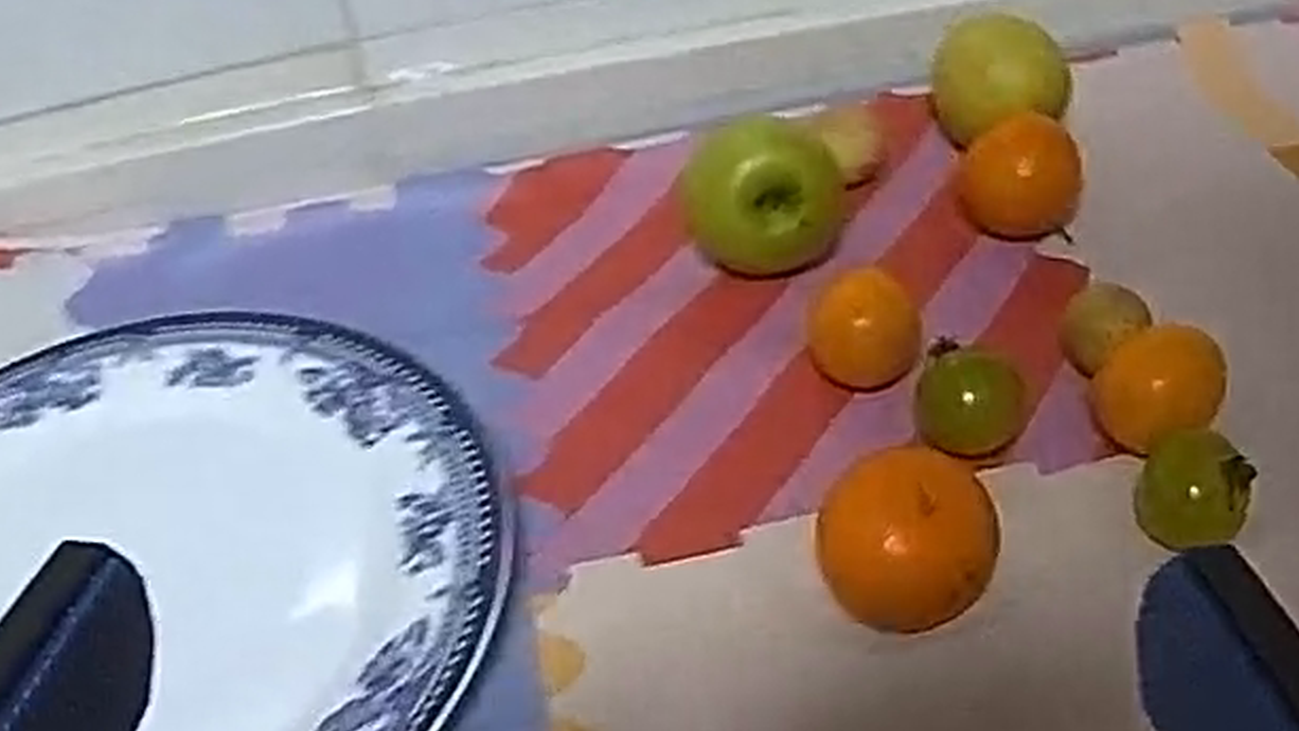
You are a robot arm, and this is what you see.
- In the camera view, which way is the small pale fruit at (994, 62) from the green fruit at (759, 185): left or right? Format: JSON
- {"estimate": "right"}
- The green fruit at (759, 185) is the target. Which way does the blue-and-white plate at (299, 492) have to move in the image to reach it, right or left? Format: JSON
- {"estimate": "right"}
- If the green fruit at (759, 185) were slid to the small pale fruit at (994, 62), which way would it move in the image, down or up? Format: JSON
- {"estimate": "up"}
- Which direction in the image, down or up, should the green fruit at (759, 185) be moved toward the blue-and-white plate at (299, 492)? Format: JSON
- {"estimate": "down"}
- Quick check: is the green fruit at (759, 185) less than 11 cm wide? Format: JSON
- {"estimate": true}
